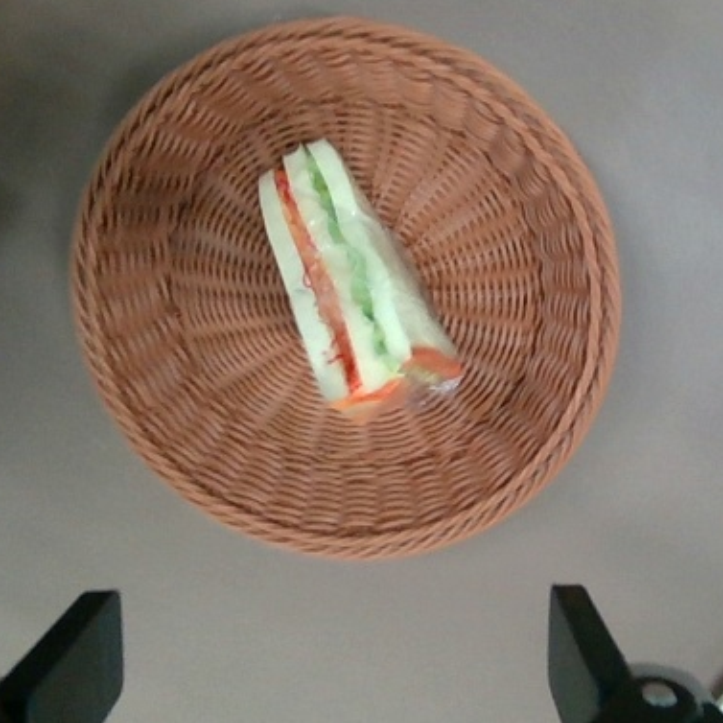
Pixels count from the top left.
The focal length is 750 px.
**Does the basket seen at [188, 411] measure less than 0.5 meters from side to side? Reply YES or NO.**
YES

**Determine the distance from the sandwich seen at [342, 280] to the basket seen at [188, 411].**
0.160 meters

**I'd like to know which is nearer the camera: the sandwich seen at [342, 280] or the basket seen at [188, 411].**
the sandwich

